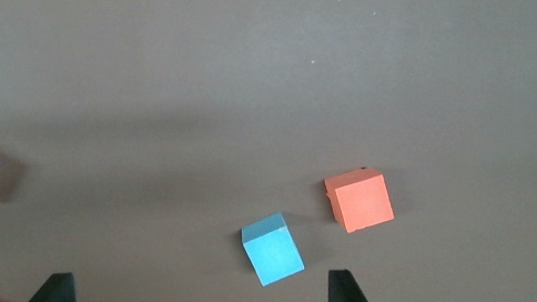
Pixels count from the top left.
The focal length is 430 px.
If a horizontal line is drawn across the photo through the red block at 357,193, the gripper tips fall below it.
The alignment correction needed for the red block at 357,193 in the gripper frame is 6.7 inches right and 2.8 inches down.
